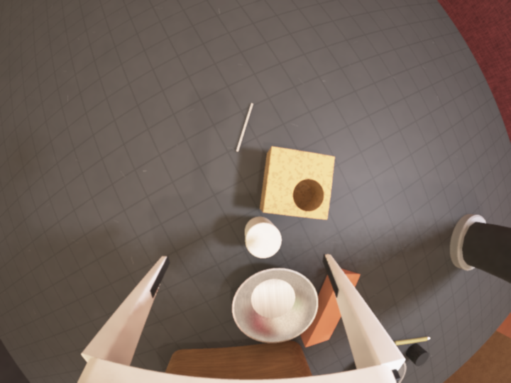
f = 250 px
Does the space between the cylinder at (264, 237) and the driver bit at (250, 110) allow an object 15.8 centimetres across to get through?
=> No
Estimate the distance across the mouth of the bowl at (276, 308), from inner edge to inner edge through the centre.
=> 9.3 centimetres
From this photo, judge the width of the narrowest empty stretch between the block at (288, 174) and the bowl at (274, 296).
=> 5.9 centimetres
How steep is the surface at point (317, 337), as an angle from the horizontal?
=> 36°
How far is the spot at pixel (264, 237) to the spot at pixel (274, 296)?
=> 10.0 centimetres
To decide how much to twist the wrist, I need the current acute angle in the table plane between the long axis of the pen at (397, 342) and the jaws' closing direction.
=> 11°
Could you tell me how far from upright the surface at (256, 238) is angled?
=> 90°
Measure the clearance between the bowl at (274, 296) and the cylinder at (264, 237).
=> 2.1 centimetres
